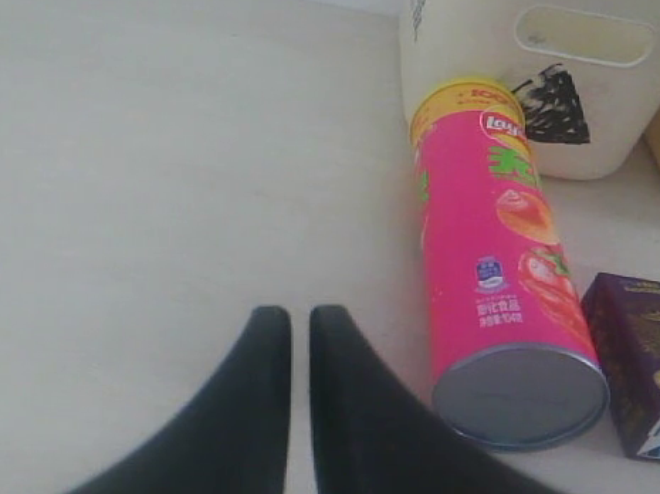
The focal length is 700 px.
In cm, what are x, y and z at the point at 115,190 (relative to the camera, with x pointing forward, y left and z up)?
(39.1, 12.1, 3.2)

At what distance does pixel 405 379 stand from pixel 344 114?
0.755 ft

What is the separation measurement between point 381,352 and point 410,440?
271mm

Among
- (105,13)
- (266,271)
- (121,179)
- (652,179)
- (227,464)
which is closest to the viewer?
(227,464)

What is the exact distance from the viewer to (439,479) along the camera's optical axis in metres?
0.064

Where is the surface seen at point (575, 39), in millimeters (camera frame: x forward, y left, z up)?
(500, -175, 149)

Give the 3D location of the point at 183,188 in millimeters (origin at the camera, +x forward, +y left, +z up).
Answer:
(404, 85, 34)

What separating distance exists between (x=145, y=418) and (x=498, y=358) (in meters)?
0.144

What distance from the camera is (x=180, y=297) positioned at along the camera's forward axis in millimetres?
342

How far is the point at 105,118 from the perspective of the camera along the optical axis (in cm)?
44.1

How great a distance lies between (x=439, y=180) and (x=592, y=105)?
0.445ft

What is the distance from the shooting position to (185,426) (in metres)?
0.077

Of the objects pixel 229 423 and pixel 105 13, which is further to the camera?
pixel 105 13

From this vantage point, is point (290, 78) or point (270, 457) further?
point (290, 78)

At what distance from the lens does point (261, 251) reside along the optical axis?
37.7 centimetres

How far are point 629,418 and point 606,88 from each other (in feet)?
0.662

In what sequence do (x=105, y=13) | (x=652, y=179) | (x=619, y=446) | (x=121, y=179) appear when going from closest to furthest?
(x=619, y=446)
(x=121, y=179)
(x=652, y=179)
(x=105, y=13)

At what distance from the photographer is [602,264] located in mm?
424

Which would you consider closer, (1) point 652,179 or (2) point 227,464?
(2) point 227,464

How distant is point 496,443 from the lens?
314 mm

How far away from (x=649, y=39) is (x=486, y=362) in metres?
0.240

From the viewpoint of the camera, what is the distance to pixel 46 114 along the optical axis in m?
0.433

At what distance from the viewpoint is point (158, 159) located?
42.0 centimetres
